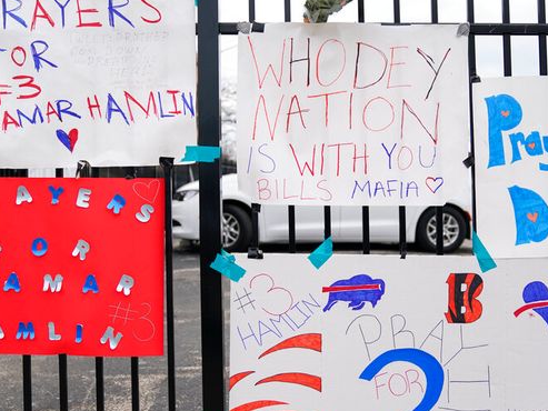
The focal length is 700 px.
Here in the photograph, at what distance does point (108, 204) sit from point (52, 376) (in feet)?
8.86

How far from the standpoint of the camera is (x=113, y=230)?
8.82 feet

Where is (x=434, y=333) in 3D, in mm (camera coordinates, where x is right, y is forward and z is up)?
(610, 2635, -490)

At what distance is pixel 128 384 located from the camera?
15.3ft

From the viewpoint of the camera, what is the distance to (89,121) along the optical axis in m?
2.70

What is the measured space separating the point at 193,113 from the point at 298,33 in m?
0.50

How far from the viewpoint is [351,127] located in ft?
8.60

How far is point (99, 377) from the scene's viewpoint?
2712mm

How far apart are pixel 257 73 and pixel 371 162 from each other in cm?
55

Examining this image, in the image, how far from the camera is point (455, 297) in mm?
2626

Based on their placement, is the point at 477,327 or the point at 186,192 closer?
the point at 477,327

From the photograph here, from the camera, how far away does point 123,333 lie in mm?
2705

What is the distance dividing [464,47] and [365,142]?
525mm

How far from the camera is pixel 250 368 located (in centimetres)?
269

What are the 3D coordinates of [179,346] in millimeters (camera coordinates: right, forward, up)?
(-760, 5719, -1137)

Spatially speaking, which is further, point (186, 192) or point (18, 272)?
point (186, 192)

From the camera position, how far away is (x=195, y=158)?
2.64 meters

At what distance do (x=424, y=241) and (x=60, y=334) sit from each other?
8.01 meters

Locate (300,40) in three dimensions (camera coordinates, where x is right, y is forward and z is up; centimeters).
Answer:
(10, 263, 62)

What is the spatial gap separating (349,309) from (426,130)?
736 mm
